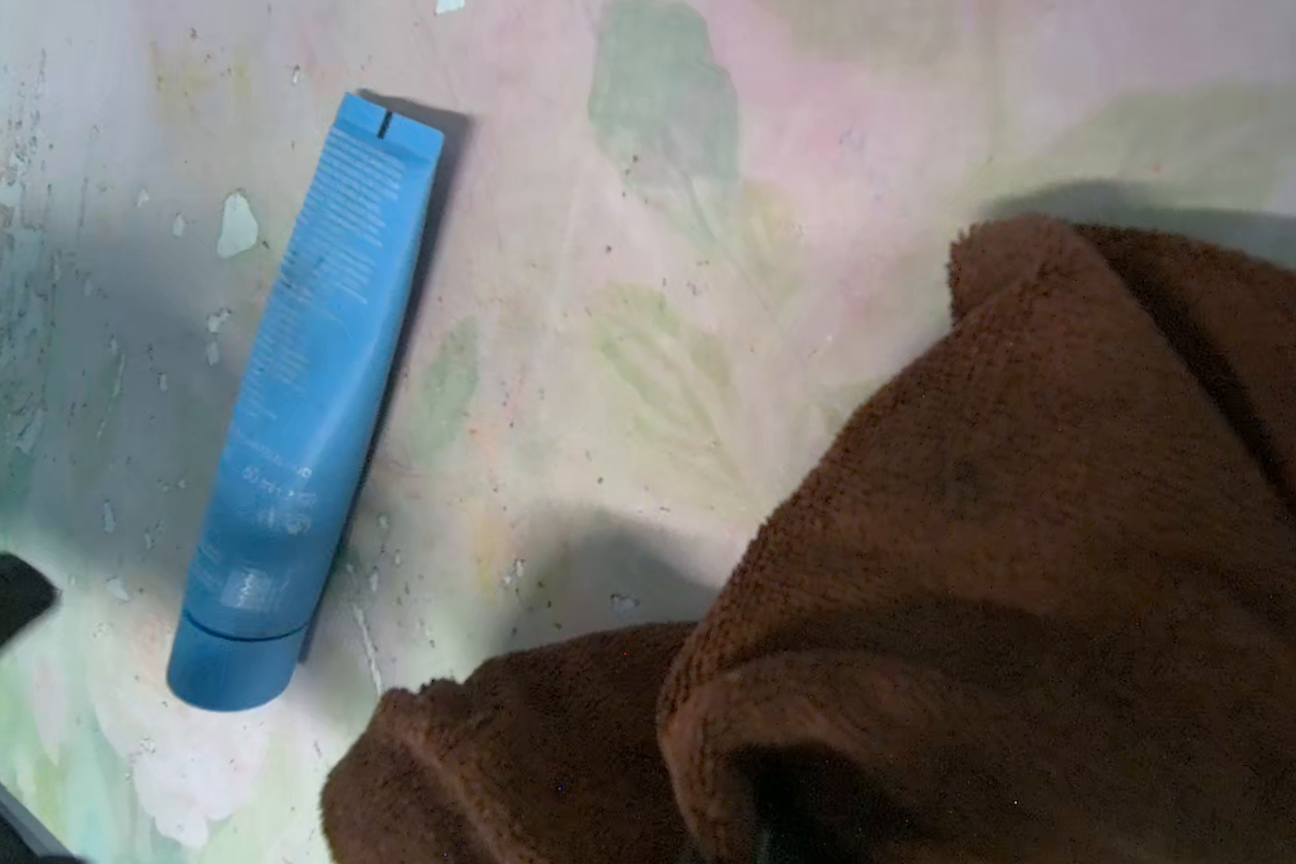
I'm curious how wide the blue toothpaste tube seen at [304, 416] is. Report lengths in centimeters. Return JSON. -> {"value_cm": 3.5}
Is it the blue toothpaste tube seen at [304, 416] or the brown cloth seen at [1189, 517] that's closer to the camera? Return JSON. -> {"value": "brown cloth"}
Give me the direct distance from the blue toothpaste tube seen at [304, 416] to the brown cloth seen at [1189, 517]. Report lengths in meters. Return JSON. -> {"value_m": 0.181}
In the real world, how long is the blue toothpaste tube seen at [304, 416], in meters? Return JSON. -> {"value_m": 0.157}
